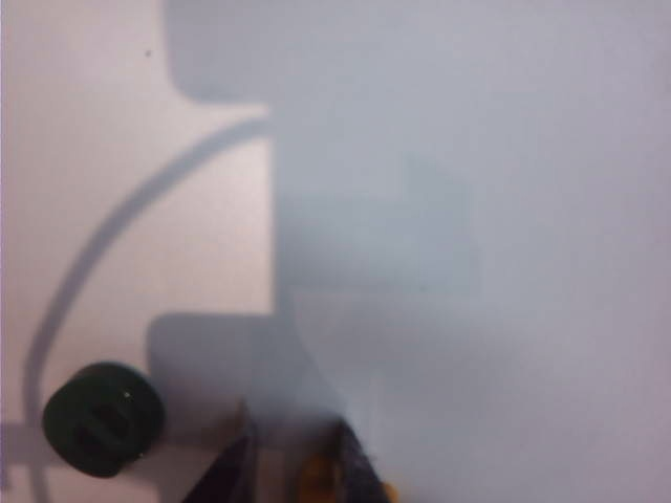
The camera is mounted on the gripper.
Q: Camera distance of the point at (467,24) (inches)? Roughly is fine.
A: ~3 in
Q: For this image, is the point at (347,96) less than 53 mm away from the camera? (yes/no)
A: no
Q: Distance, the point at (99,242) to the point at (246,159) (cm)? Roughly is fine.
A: ~3 cm
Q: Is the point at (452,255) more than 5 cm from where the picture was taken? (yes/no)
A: yes
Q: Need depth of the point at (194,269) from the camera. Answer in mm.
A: ~94 mm
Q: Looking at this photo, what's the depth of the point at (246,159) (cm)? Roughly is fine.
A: ~9 cm
